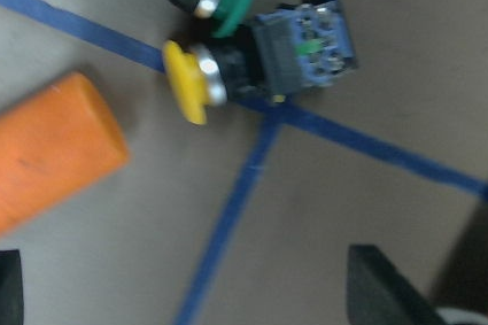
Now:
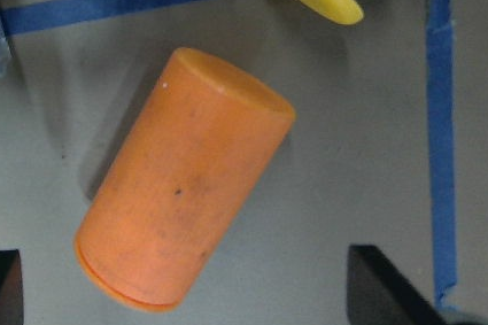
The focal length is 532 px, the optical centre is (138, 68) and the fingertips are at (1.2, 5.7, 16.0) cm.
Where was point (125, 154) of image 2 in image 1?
[2, 122]
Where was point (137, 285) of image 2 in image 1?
out of view
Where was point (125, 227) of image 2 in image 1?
out of view
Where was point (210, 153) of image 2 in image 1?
[58, 149]
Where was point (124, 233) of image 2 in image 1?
out of view
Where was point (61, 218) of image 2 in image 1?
out of view
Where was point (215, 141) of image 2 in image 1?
[66, 143]
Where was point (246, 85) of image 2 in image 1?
[107, 121]
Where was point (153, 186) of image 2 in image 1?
[9, 150]
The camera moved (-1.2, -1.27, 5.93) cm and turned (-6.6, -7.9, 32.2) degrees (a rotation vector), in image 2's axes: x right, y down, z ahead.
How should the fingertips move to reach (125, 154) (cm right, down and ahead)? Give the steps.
Match in image 1: (2, 122)
Lens distortion: small
Without the rotation = (2, 122) rotated by (6.6, 7.9, -32.2) degrees = (107, 105)
Disparity in y = 105 - 154 = -49 px
Pixels from centre = 105 - 68 = 37 px
Depth = (focal length × move down - pixels from centre × move ahead) / disparity = (532 × (-1.27) - 37 × 5.93) / (-49) = (-675.64 - 219.41) / (-49) = -895.05 / (-49) = 18.3 cm
Right of the camera = (x - centre x) × depth / focal length = (125 - 138) × 18.3 / 532 = -0.4 cm
Down from the camera = (y - centre y) × depth / focal length = (154 - 68) × 18.3 / 532 = 3.0 cm
From the fingertips = (right, down, depth) - fingertips = (-0.4, 3.0, 18.3) - (1.2, 5.7, 16.0) = (-1.6, -2.7, 2.3) cm
Would closing now pinch that exact spot? no
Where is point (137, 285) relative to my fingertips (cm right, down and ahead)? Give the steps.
Match in image 1: out of view, so can't triangulate
Depth ≈ 17.5 cm
Right of the camera = (x - centre x) × depth / focal length = (137 - 138) × 17.5 / 532 = 0.0 cm
Down from the camera = (y - centre y) × depth / focal length = (285 - 68) × 17.5 / 532 = 7.1 cm
From the fingertips = (right, down, depth) - fingertips = (0.0, 7.1, 17.5) - (1.2, 5.7, 16.0) = (-1.2, 1.4, 1.5) cm
Would closing now pinch that exact spot? maybe
